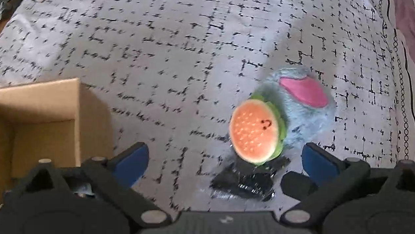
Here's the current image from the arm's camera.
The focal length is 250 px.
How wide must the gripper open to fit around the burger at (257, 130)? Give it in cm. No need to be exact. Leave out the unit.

5

